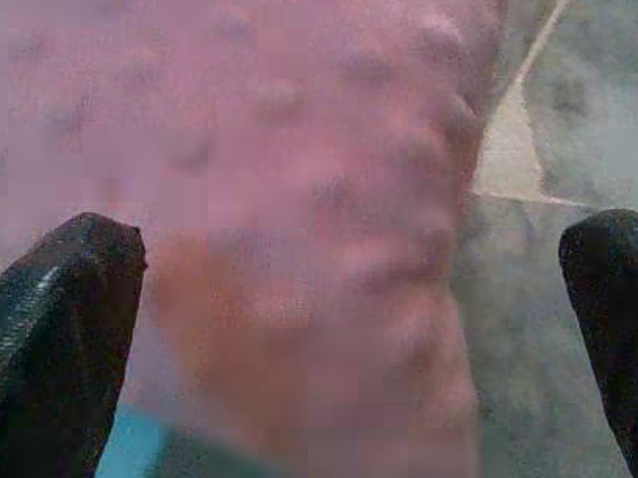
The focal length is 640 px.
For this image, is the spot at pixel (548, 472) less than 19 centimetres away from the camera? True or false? false
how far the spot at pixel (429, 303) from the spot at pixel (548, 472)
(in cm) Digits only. 35.7
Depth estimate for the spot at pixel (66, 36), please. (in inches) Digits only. 5.1
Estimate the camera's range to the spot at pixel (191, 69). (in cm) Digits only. 12.7
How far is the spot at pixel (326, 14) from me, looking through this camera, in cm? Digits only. 13.2
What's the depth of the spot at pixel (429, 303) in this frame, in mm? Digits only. 126
